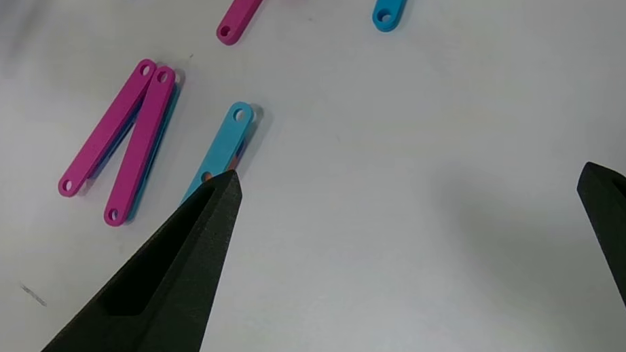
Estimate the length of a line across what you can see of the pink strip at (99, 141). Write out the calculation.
Physical size: about 13.1 cm
Edges: (64, 195), (153, 61)
Size in the image = sqrt((153 - 64)^2 + (195 - 61)^2) = 161 px
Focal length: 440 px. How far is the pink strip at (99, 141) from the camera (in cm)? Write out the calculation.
Distance = focal length * physical size / size in the image = 440 * 13.1 / 161 = 35.8 cm
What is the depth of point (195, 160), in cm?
33.2
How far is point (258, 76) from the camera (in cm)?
33.0
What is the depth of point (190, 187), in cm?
32.7
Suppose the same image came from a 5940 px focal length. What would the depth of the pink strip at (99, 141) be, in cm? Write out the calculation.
Distance = focal length * physical size / size in the image = 5940 * 13.1 / 161 = 483.3 cm
